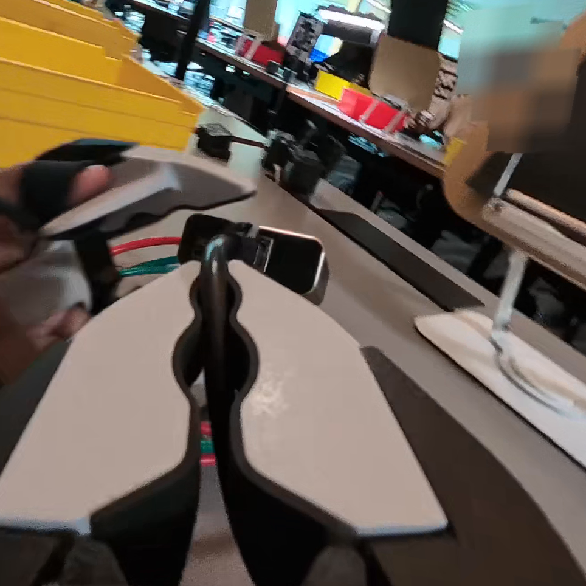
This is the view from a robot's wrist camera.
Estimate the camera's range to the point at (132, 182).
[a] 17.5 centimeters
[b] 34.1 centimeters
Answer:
[a]
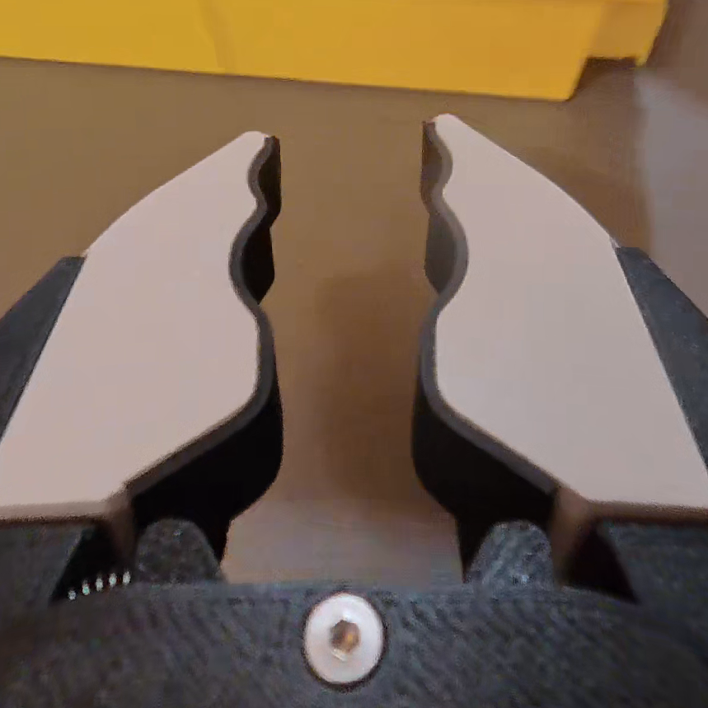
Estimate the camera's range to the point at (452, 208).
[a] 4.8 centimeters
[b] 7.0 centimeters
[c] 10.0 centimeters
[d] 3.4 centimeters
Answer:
[c]
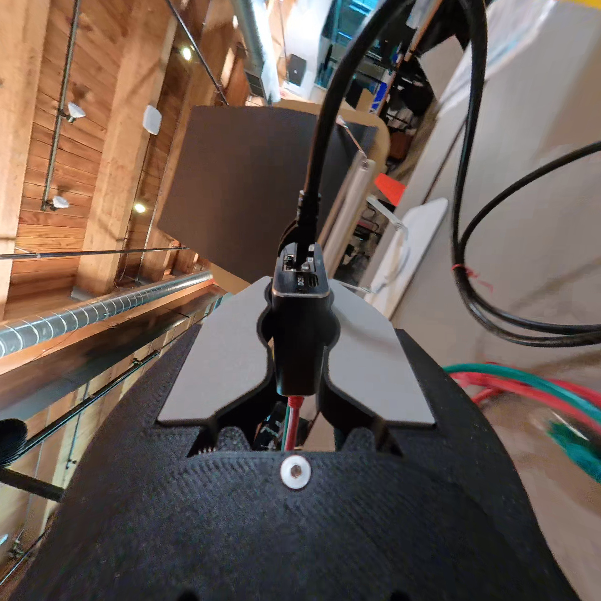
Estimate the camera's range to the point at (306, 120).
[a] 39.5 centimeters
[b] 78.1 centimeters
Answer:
[a]
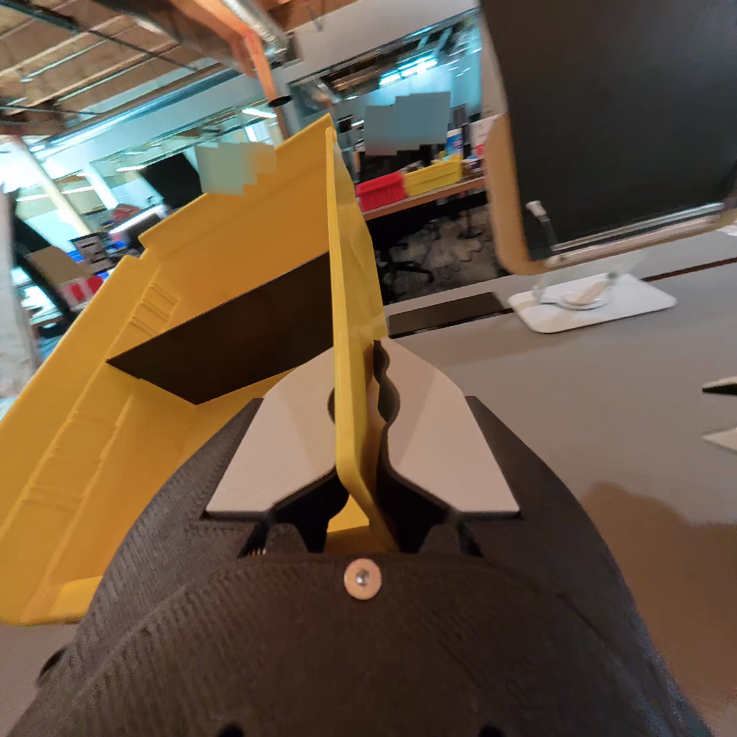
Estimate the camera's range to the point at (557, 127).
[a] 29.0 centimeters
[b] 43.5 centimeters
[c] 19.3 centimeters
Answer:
[b]
